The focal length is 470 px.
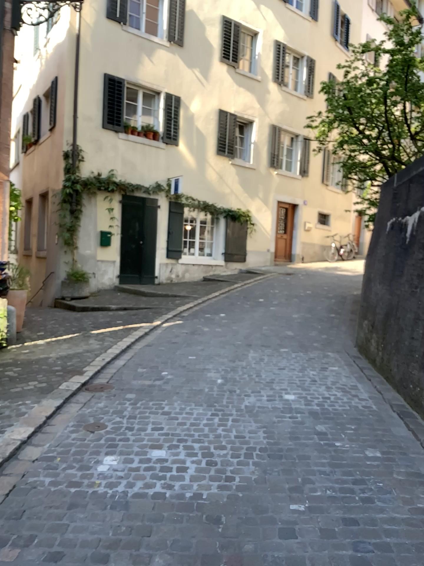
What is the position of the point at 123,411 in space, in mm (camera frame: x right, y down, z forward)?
(-711, 1034, 3777)

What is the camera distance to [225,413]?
3.77 metres

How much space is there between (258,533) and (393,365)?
2834 millimetres

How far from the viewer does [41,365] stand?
490cm

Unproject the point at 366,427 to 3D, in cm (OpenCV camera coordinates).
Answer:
(115, 109, 354)

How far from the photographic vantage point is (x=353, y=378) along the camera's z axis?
187 inches

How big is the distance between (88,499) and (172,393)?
1773 mm

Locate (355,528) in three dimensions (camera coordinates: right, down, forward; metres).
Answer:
(0.69, 1.20, 2.30)

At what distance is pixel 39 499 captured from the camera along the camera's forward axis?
250 cm

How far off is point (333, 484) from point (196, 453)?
869mm

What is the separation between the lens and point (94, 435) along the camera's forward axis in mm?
3303

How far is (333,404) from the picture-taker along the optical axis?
400 centimetres

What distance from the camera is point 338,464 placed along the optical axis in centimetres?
294

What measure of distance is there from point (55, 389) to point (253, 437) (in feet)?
6.31

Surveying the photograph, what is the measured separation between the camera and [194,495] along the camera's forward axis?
8.38 ft

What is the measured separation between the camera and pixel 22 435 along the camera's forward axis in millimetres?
3178
